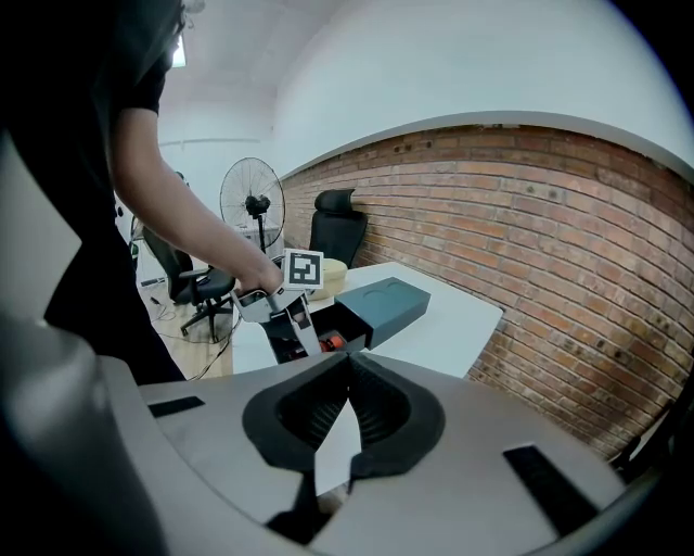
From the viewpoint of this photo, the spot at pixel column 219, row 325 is 1.37 meters away.
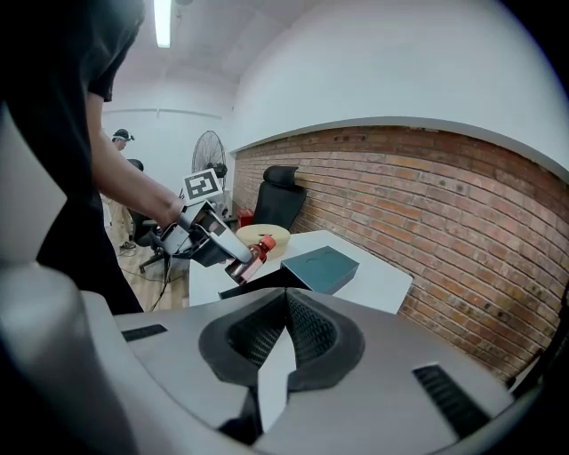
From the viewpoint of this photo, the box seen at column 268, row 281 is 0.37 meters away.
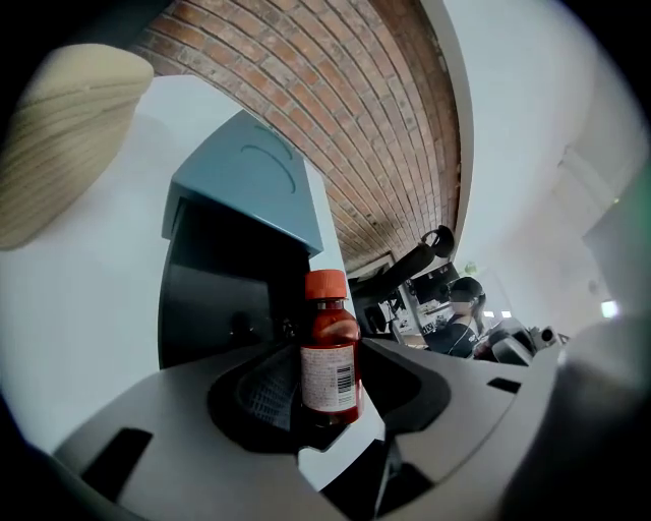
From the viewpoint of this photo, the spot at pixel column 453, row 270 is 1.25 meters away.
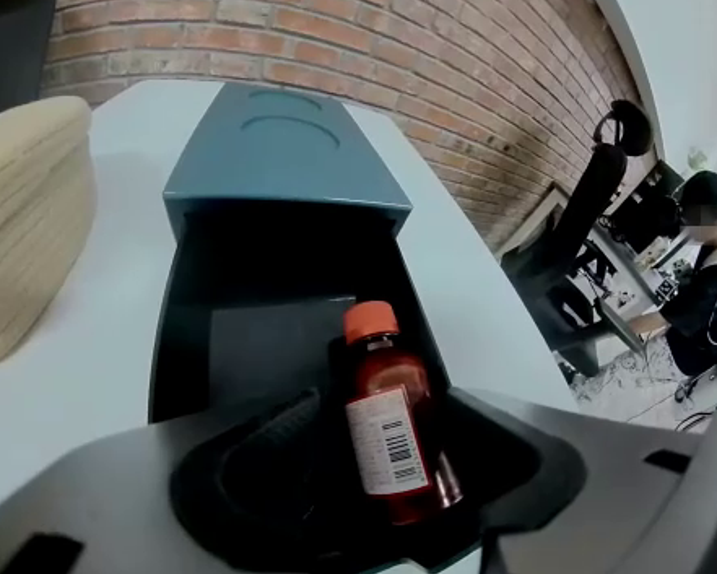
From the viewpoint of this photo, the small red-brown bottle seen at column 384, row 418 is 0.09 meters away.
